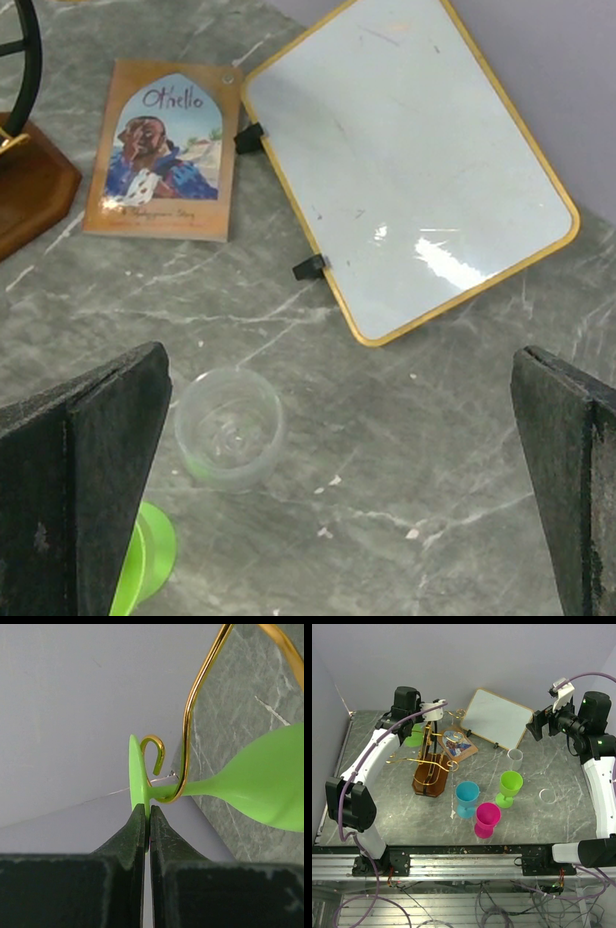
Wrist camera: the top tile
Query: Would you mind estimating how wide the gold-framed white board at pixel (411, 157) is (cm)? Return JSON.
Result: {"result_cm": 21.0}
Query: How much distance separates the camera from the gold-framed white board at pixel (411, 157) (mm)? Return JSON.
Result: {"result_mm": 504}
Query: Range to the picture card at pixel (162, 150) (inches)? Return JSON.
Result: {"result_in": 22.0}
